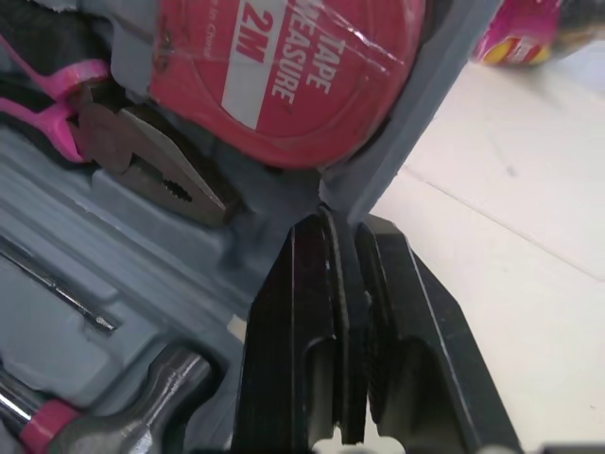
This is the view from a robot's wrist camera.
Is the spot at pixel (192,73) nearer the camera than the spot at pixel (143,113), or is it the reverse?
The spot at pixel (192,73)
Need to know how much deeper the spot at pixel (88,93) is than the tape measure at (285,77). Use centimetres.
3.9 centimeters
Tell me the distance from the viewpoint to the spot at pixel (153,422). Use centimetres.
9.7 centimeters
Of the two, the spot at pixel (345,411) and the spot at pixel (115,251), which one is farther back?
The spot at pixel (115,251)
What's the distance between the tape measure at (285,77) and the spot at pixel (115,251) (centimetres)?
8.8 centimeters
